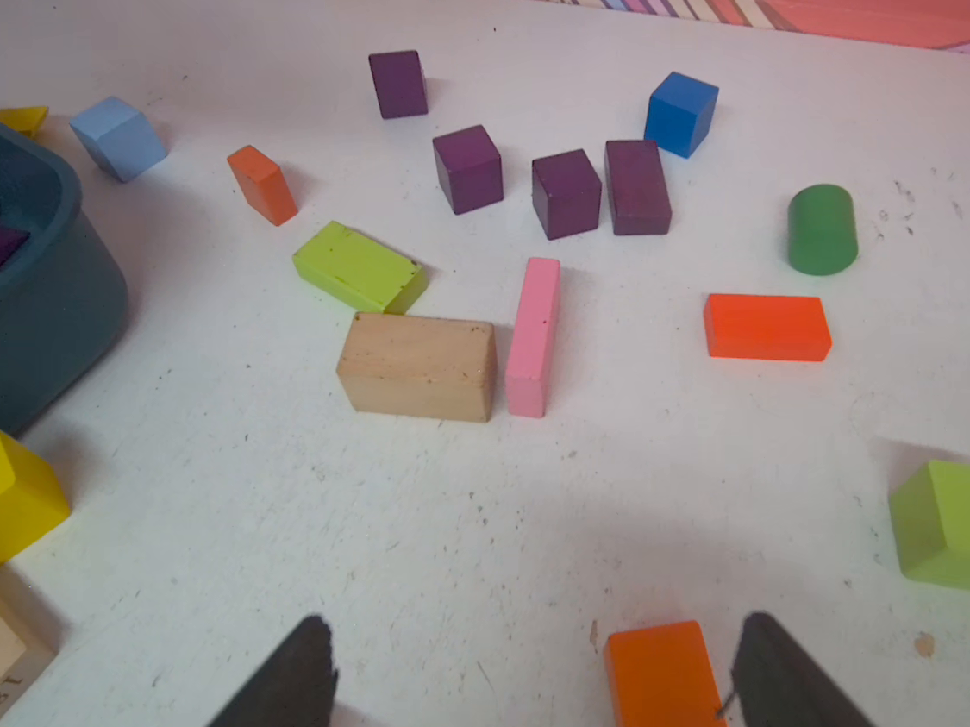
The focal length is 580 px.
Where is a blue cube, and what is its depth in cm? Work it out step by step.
Pixel: (681, 114)
Edge pixels: (648, 104), (709, 125)
Size in pixels = √((709 - 648)² + (125 - 104)²) = 65 px
Real size ≈ 3.7 cm
Depth = focal length × real size / size in pixels = 580 × 3.7 / 65 = 33.0 cm
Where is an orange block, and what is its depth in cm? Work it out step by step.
Pixel: (662, 683)
Edge pixels: (612, 698), (715, 678)
Size in pixels = √((715 - 612)² + (698 - 678)²) = 105 px
Real size ≈ 3.2 cm
Depth = focal length × real size / size in pixels = 580 × 3.2 / 105 = 17.7 cm
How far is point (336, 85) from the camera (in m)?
0.408
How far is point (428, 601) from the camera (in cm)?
20.9
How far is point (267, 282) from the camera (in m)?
0.301
